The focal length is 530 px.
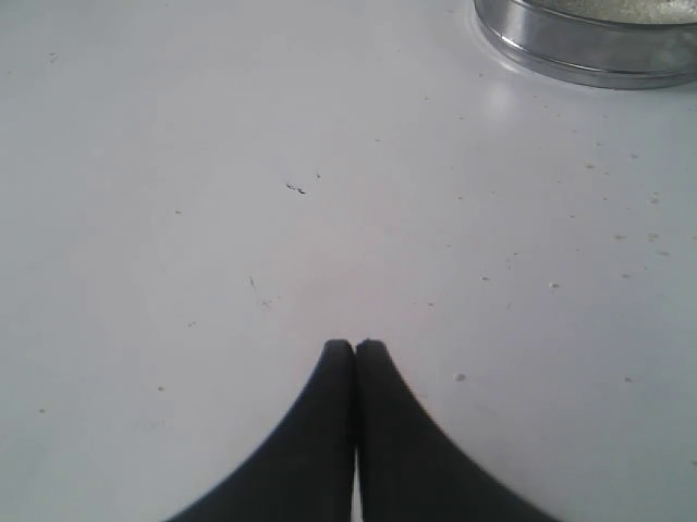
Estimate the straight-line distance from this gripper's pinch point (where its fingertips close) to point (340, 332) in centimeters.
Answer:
13.4

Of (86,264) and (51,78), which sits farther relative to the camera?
(51,78)

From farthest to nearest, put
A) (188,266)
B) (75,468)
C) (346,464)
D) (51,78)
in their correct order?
(51,78)
(188,266)
(75,468)
(346,464)

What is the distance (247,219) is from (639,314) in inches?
8.07

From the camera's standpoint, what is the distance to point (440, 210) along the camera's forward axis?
0.991 feet

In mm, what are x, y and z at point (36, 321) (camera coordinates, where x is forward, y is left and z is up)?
(266, 152, -41)

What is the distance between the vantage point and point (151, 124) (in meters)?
0.368

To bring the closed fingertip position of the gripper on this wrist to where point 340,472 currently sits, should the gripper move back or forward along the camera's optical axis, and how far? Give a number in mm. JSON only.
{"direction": "back", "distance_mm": 50}

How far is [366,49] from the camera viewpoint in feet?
1.364

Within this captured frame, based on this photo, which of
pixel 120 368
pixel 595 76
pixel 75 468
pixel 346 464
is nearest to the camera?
pixel 346 464

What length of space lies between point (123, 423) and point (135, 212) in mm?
127

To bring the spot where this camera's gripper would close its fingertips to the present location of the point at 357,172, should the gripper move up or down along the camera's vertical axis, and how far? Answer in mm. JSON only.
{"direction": "up", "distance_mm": 71}

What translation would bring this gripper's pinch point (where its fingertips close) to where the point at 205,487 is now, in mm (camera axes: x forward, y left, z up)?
(92, 57, -66)

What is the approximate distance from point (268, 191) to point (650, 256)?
208mm

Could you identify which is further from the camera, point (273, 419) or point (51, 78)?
point (51, 78)

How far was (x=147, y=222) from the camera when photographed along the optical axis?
1.005 feet

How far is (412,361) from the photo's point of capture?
242 mm

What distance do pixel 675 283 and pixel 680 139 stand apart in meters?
0.114

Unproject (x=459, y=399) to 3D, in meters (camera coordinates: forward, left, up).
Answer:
(0.229, -0.048, -0.069)

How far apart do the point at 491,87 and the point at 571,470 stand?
0.841 feet

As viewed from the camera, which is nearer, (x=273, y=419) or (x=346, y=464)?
(x=346, y=464)

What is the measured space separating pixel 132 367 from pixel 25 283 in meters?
0.085

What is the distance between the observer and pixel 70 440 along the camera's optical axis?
0.744ft

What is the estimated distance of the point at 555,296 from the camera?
0.855 feet

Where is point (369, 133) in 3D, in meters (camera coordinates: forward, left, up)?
(0.350, -0.015, 0.068)

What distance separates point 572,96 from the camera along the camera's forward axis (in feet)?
1.194

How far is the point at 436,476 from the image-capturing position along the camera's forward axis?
2.68 inches
